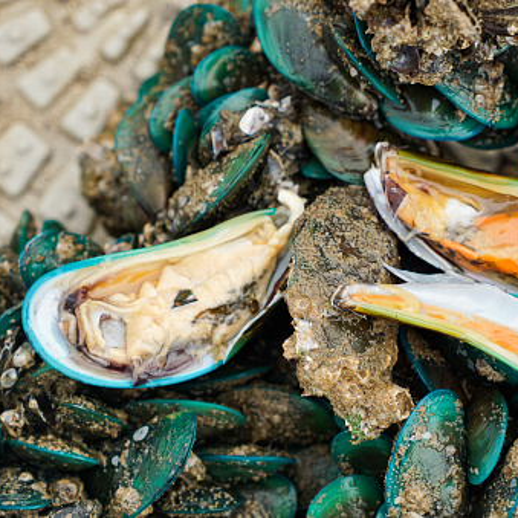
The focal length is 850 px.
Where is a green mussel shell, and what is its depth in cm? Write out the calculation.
Location: (202, 410)
Edge pixels: (126, 405), (243, 422)
Size in the image = √((243 - 126)² + (422 - 405)²) = 118 px
Actual size ≈ 3.9 cm
Distance from the camera = focal length × actual size / size in the image = 850 × 3.9 / 118 = 28.1 cm
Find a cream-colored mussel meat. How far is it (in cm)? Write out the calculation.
Location: (176, 297)
Edge pixels: (78, 346), (301, 211)
Size in the image = √((301 - 78)² + (346 - 211)²) = 261 px
Actual size ≈ 8.7 cm
Distance from the camera = focal length × actual size / size in the image = 850 × 8.7 / 261 = 28.3 cm
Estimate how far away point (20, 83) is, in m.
0.35
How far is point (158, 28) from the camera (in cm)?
36.8
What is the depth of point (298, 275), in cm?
26.2
